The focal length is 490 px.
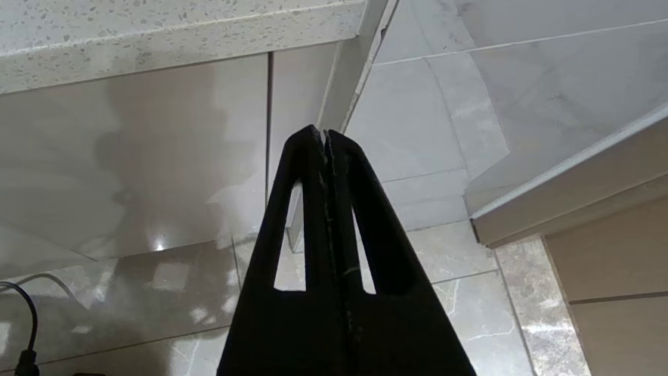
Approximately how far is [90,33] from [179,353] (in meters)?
0.72

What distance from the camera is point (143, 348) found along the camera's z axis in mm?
833

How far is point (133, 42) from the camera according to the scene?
9.83 inches

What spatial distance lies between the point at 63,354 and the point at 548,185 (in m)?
0.84

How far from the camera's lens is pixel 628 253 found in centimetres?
73.7

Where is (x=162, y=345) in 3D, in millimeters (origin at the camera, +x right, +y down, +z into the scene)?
(-304, 277, 839)

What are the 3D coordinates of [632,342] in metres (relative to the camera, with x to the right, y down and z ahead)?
(0.438, 0.227, 0.783)

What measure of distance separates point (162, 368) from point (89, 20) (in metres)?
0.73

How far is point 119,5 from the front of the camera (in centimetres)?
24.9

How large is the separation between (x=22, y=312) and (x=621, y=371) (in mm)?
1002

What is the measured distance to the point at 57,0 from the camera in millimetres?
246

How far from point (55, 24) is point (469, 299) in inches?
33.87

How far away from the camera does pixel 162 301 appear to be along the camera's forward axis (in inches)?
33.79

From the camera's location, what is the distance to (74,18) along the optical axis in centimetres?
24.3

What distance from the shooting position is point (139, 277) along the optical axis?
86.7 cm

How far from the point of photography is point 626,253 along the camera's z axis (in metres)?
0.74

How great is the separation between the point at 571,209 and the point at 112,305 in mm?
757

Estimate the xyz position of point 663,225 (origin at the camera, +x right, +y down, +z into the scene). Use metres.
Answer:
(0.411, 0.045, 0.663)
